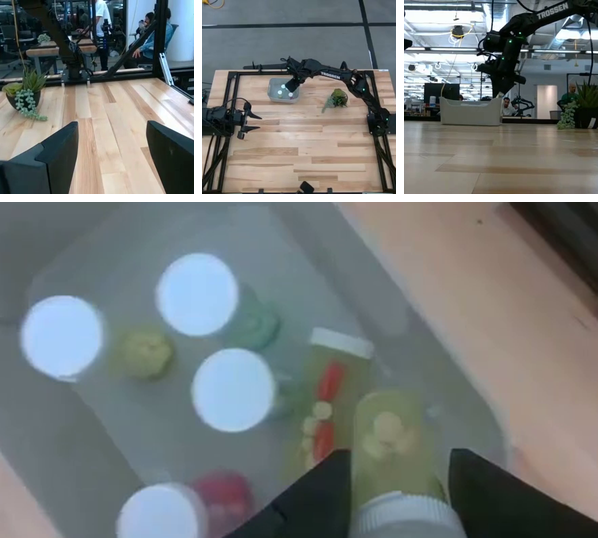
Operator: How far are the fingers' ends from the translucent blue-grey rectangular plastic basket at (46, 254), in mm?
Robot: approximately 196 mm
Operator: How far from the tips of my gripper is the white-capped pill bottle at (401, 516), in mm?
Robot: approximately 30 mm
